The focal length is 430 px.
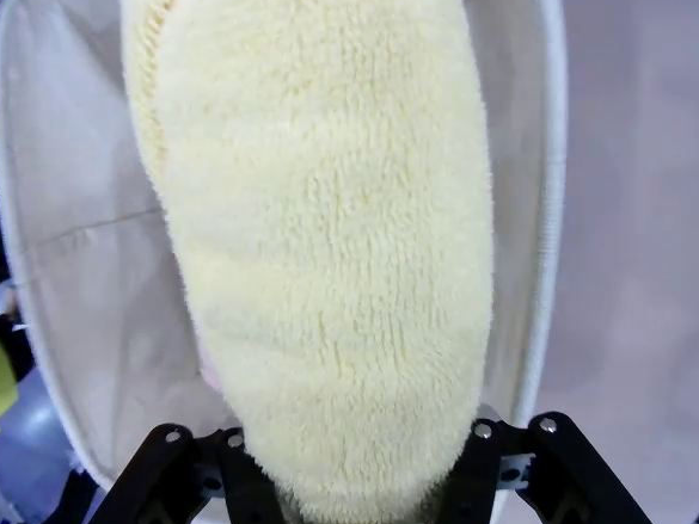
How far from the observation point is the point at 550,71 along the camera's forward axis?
10.8cm

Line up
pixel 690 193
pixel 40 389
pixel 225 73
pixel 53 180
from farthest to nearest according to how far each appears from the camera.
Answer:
pixel 40 389
pixel 690 193
pixel 53 180
pixel 225 73

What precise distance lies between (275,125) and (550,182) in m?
0.087

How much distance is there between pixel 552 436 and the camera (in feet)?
0.319

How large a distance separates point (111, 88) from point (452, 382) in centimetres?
22.8

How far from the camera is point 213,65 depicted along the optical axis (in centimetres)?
7.0

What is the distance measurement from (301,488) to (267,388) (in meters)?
0.028

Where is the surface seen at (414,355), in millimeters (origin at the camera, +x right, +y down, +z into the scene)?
(13, 18, 83)

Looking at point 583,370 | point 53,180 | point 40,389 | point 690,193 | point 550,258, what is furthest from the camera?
point 40,389

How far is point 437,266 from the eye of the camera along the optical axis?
80 mm

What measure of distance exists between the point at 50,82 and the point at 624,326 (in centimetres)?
38.1

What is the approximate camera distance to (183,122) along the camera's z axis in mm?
76

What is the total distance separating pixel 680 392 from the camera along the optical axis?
10.75 inches

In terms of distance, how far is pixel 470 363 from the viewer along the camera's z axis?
0.293ft

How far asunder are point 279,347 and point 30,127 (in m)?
0.174

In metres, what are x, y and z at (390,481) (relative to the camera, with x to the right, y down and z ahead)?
(0.009, 0.050, 0.090)

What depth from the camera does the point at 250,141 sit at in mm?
73

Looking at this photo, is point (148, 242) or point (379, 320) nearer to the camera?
point (379, 320)

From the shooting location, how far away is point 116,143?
0.709 ft

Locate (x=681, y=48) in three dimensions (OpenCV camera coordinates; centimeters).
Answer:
(21.7, -14.0, 19.8)

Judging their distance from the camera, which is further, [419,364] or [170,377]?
[170,377]

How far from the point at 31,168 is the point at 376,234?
18.0cm

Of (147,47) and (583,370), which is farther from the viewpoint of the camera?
(583,370)
